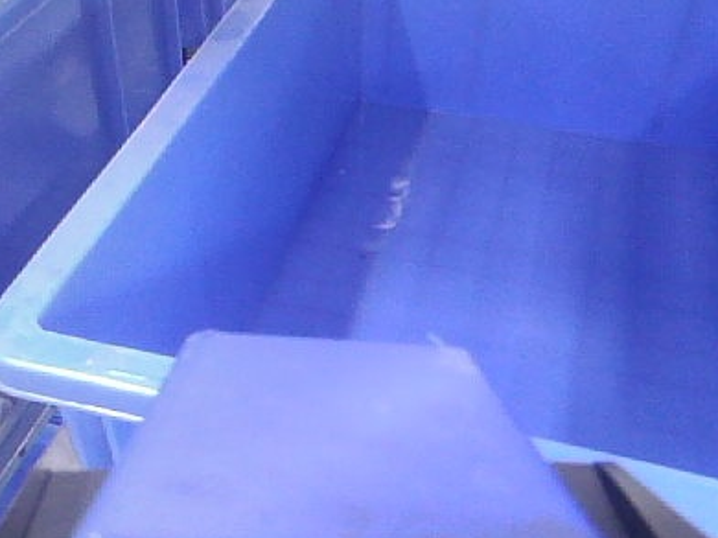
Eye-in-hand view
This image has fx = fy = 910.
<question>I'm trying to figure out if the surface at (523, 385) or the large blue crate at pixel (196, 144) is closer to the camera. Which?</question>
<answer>Pretty sure it's the large blue crate at pixel (196, 144).</answer>
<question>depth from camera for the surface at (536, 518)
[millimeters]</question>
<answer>I'd estimate 74 millimeters.</answer>
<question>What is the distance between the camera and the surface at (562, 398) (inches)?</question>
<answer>The depth is 19.4 inches.</answer>
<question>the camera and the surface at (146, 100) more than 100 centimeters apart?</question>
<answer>No</answer>
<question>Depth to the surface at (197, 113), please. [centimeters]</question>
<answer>Roughly 39.8 centimeters from the viewpoint.</answer>
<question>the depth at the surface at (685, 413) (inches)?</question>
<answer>It's 19.2 inches away.</answer>
